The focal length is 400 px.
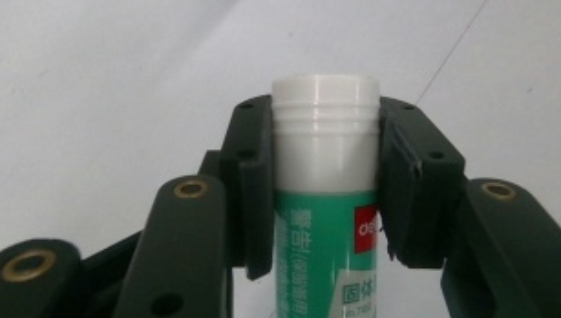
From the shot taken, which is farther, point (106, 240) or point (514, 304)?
point (106, 240)

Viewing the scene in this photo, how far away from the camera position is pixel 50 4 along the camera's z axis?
0.721ft

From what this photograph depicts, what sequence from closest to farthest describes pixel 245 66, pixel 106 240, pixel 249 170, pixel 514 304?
pixel 514 304
pixel 249 170
pixel 106 240
pixel 245 66

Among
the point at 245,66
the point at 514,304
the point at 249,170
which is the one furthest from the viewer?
the point at 245,66

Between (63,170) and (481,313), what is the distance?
0.188 meters

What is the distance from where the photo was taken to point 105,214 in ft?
0.611

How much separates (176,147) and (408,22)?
0.143 meters

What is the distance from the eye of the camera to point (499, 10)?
22.3 cm

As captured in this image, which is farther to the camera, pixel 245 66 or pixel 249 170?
pixel 245 66

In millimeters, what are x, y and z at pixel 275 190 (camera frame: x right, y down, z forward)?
(-1, 8, 105)

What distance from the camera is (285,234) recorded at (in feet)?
0.335

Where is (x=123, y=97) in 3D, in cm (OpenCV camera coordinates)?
(-8.0, -3.1, 20.4)

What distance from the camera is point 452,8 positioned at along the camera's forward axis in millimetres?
222

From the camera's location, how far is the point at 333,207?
98 mm

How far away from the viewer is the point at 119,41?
0.213 metres

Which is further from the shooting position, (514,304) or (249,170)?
(249,170)

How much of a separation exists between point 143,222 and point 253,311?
6.5 centimetres

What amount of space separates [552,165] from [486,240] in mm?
167

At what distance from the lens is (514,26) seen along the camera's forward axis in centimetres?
22.0

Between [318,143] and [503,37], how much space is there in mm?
178

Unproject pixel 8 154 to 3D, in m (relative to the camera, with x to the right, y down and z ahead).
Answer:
(-0.131, -0.002, 0.195)

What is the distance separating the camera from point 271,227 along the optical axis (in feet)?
0.287

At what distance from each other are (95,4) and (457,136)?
206 mm
